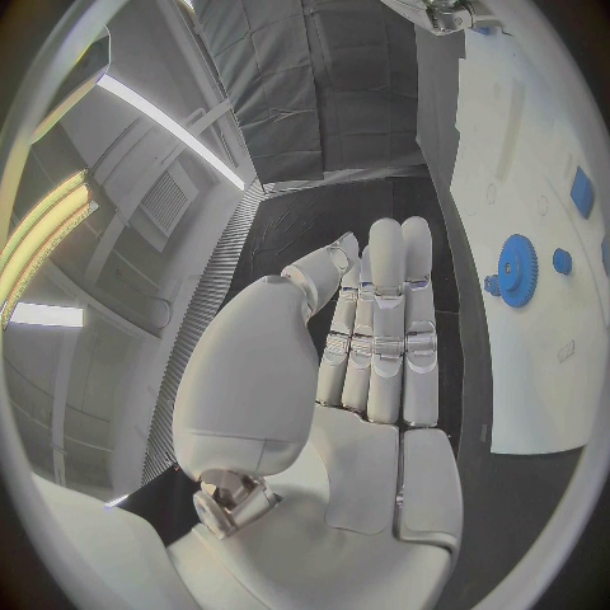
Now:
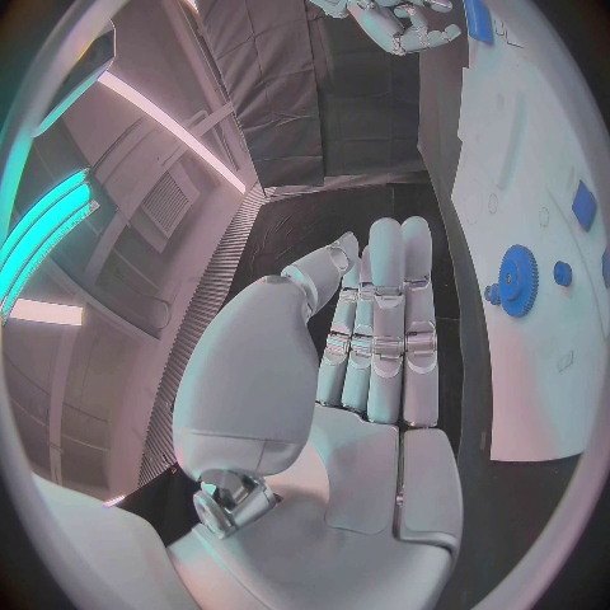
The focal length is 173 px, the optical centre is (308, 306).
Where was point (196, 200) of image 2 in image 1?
[195, 198]
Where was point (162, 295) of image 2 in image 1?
[162, 294]
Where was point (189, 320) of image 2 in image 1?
[190, 319]
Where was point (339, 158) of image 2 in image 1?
[338, 152]
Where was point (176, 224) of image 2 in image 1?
[175, 223]
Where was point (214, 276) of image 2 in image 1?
[214, 273]
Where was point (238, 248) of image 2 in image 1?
[237, 245]
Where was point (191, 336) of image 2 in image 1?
[192, 334]
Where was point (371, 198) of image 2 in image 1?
[371, 192]
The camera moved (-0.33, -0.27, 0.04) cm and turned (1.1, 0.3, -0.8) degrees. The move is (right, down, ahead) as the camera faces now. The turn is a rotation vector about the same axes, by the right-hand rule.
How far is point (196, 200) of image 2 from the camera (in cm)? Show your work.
In image 1: (195, 198)
Lens distortion: too large to triangulate
Depth by eye ≈ 144.1 cm
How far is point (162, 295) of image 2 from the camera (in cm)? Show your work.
In image 1: (162, 294)
Lens distortion: too large to triangulate
Depth by eye ≈ 118.8 cm
